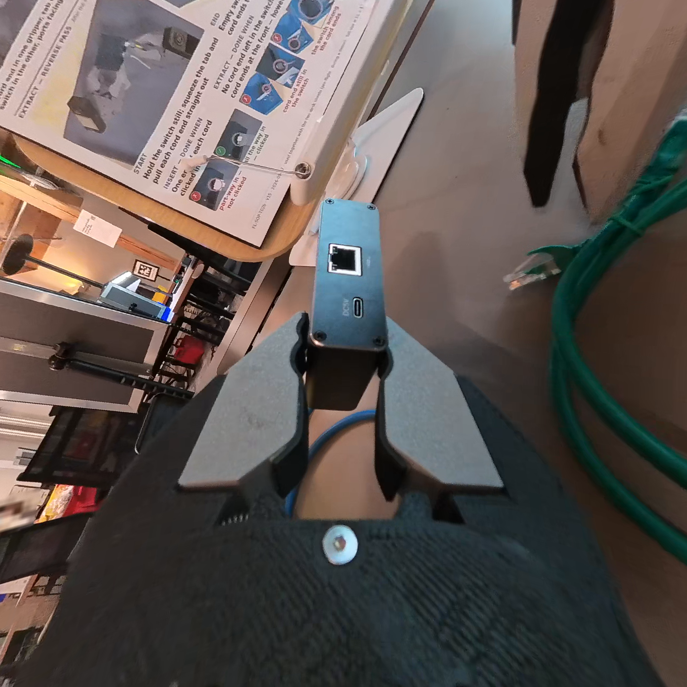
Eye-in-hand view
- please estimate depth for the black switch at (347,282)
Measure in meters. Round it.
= 0.11
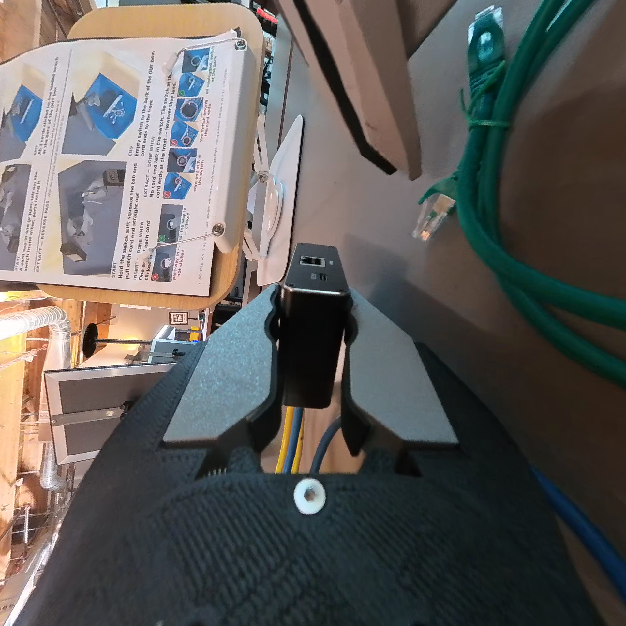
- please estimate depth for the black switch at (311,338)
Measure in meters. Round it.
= 0.11
